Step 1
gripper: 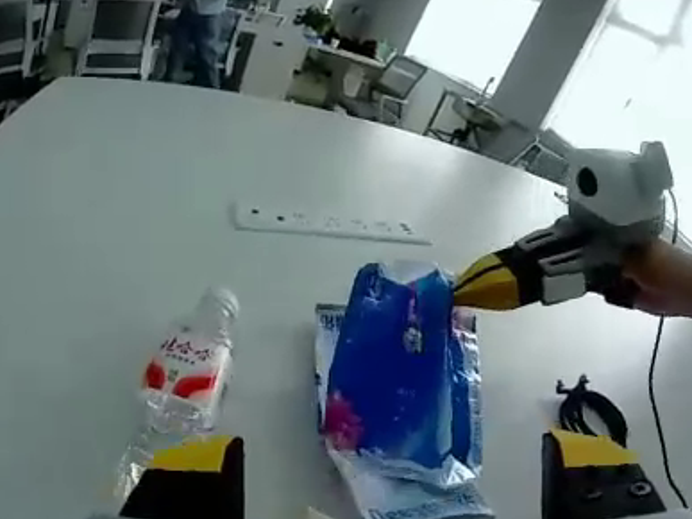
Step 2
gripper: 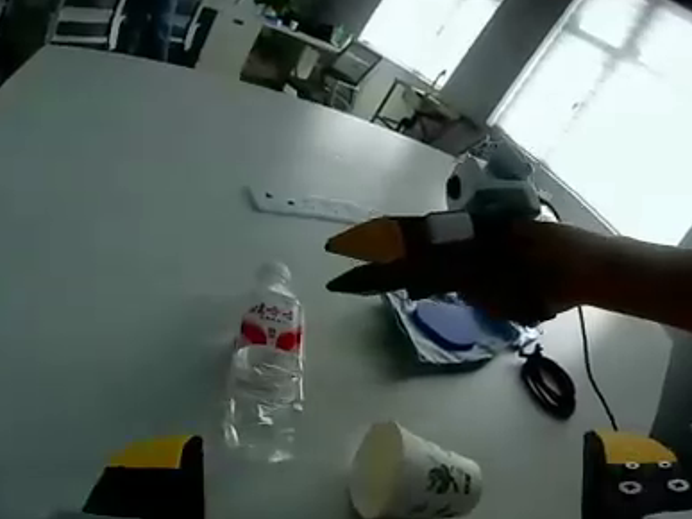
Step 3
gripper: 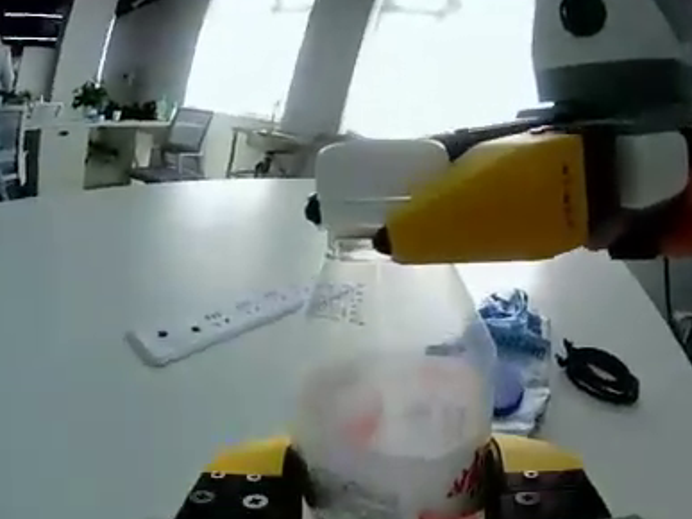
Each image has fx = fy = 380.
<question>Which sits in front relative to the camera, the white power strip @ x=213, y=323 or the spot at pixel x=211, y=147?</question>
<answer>The white power strip @ x=213, y=323</answer>
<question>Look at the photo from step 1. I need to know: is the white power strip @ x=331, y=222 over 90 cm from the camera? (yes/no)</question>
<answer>No</answer>
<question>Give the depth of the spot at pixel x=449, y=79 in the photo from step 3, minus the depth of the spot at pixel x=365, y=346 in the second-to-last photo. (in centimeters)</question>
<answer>203 cm</answer>
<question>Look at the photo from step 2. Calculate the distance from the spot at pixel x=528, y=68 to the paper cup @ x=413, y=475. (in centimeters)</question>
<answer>About 319 cm</answer>
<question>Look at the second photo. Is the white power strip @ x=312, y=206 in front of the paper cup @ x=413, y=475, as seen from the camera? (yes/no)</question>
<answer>No</answer>
